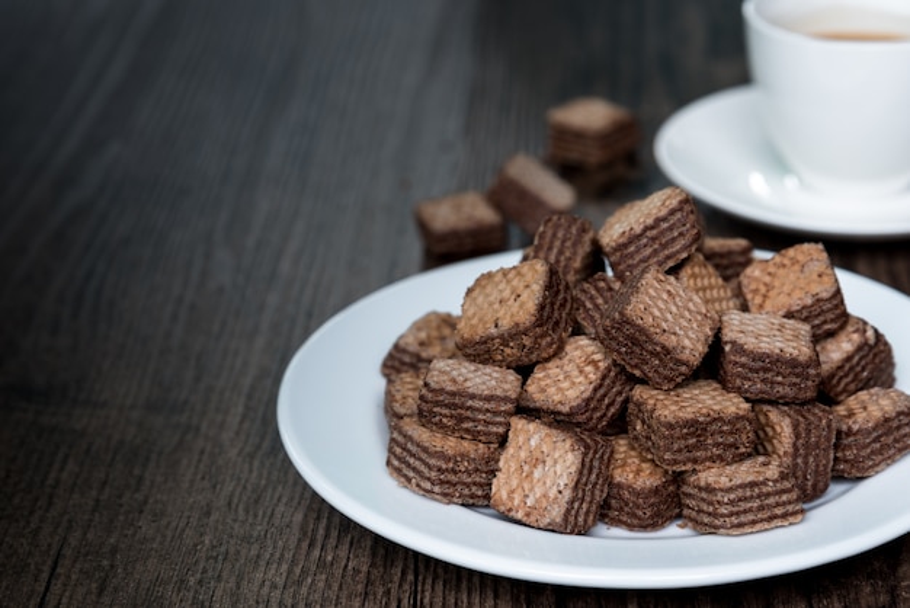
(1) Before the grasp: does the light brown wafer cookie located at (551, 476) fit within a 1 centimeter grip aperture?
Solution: Nope.
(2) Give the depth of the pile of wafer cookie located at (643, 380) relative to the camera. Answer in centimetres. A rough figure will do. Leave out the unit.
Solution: 44
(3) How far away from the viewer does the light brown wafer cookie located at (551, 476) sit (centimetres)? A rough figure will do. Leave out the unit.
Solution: 42
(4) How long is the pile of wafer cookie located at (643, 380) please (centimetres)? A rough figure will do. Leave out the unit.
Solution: 11
